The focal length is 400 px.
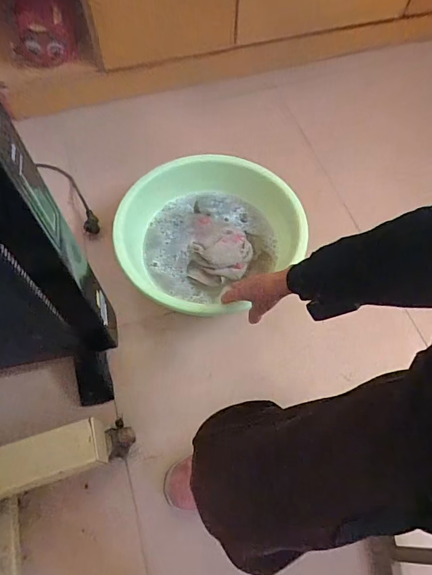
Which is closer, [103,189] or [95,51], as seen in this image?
[95,51]

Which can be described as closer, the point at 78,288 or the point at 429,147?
the point at 78,288

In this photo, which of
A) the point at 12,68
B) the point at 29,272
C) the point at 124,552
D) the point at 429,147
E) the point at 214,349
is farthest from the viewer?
the point at 12,68

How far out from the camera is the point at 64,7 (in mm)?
1006

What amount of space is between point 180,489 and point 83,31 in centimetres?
112.9

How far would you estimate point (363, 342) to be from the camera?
2.554 feet

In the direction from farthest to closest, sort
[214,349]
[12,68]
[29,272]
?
[12,68] > [214,349] > [29,272]

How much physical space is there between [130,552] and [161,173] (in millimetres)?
709

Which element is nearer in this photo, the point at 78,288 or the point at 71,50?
the point at 78,288

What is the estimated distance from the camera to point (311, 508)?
317 mm

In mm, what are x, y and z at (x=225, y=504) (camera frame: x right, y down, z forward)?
(8, 173, 318)

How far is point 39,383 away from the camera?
0.732 metres

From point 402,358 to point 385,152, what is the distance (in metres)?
0.557

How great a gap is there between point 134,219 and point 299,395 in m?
0.523

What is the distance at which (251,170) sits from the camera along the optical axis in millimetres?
860

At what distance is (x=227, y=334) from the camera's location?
77.9 cm

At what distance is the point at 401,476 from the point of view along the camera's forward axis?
0.314 metres

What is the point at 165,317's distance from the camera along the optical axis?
0.815 meters

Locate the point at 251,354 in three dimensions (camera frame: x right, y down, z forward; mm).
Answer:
(69, 130, 775)

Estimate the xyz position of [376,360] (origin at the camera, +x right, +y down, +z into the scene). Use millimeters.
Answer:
(309, 141, 769)

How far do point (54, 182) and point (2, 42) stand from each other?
45.6 cm

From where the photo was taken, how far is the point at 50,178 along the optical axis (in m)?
0.970
